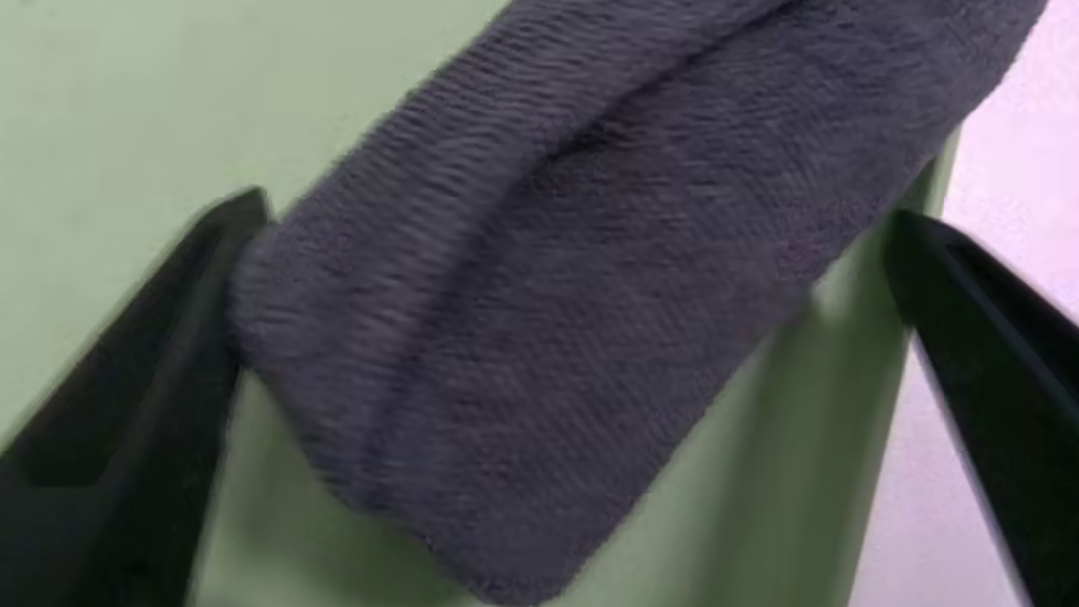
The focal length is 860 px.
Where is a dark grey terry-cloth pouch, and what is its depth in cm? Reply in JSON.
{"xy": [512, 294], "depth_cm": 8.9}
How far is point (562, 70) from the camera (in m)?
0.091
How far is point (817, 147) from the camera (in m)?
0.094
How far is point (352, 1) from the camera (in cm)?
14.5
